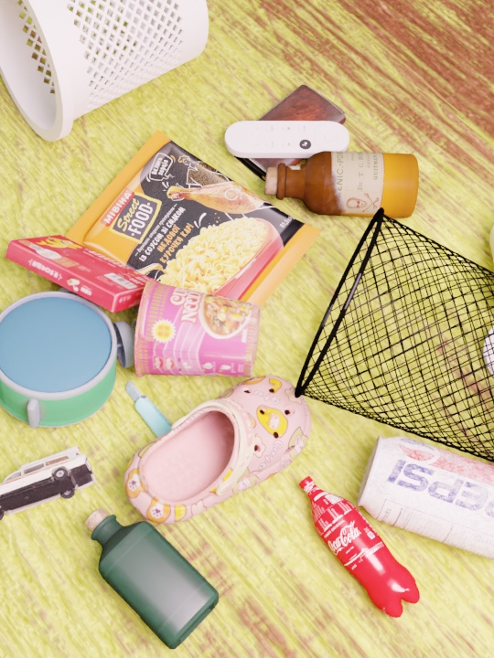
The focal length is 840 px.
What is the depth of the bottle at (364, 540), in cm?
74.4
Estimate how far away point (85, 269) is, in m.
0.830
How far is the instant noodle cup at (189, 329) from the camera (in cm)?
80.0
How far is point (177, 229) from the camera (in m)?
0.870
